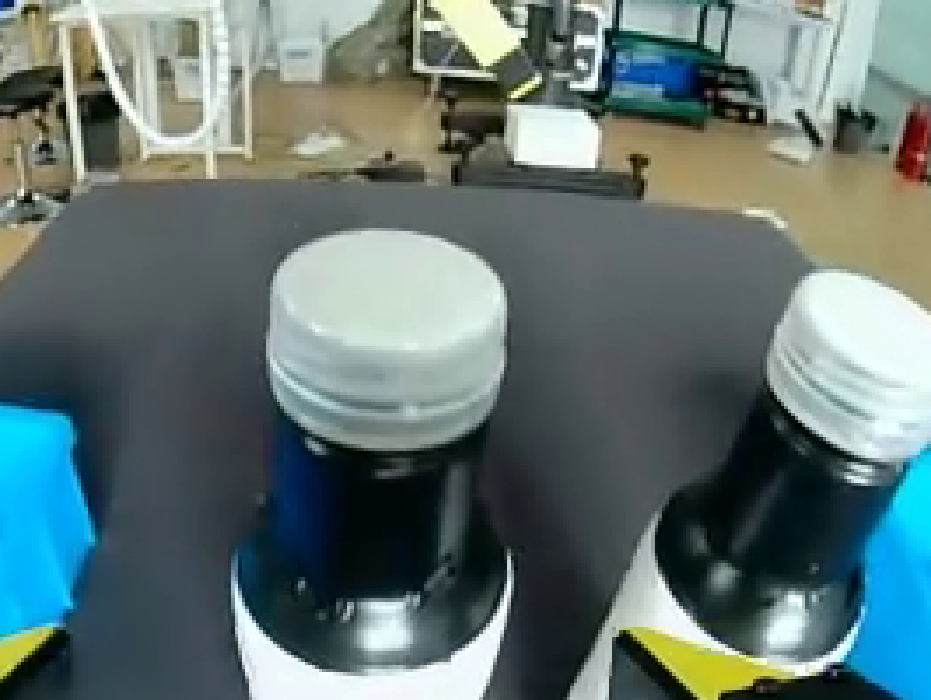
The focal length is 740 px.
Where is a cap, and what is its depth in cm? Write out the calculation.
Position in the image: (390, 323)
Edges: (267, 341), (505, 341)
Apparent span = 505 - 267 = 238 px
Physical span ≈ 3.7 cm
Distance = focal length · physical span / apparent span = 740 · 3.7 / 238 = 11.5 cm
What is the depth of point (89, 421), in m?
0.378
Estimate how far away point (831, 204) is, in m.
2.800
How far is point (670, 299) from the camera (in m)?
0.520
